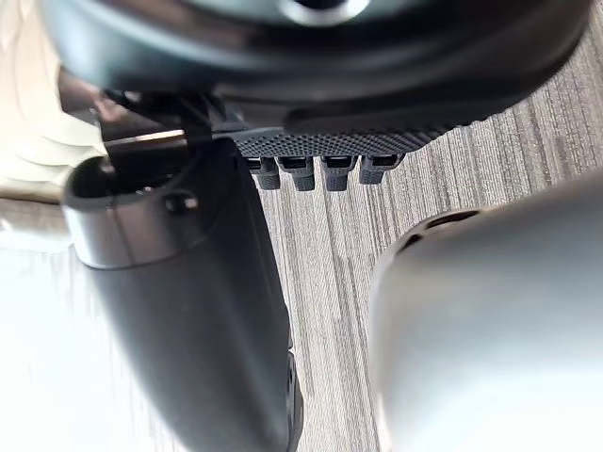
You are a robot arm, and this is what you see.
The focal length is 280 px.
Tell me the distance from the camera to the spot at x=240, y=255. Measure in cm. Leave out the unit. 5.6
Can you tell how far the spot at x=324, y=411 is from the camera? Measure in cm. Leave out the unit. 67.3
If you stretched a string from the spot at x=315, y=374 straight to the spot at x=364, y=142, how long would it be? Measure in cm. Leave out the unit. 71.0
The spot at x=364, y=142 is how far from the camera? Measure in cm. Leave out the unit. 8.6
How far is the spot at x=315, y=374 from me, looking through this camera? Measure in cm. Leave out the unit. 68.9
